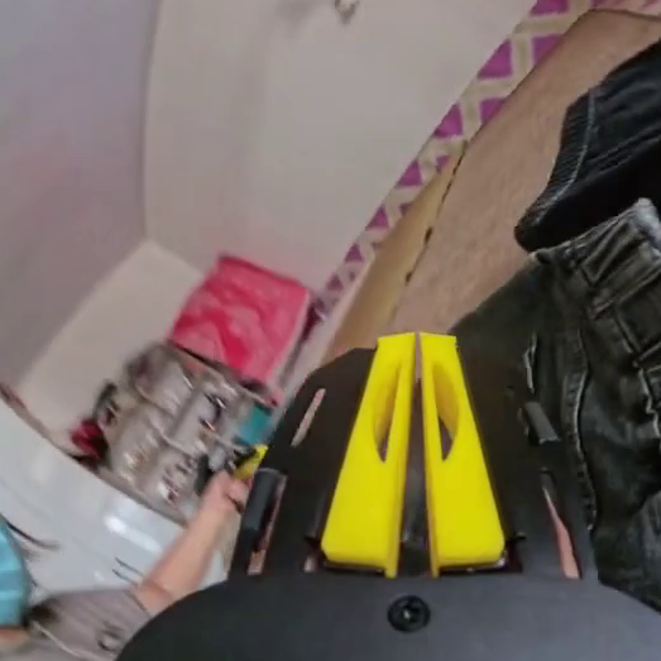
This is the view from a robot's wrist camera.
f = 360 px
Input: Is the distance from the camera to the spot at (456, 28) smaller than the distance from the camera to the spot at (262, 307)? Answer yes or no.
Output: Yes
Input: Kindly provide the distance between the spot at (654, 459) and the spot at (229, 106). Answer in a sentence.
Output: Between the spot at (654, 459) and the spot at (229, 106), the distance is 2.57 meters.
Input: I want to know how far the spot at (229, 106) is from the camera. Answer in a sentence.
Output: As far as I can tell, the spot at (229, 106) is 2.05 meters from the camera.
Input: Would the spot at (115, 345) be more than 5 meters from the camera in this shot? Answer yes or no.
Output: No
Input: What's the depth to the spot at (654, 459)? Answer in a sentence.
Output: Looking through the camera, the spot at (654, 459) is about 0.12 meters away.
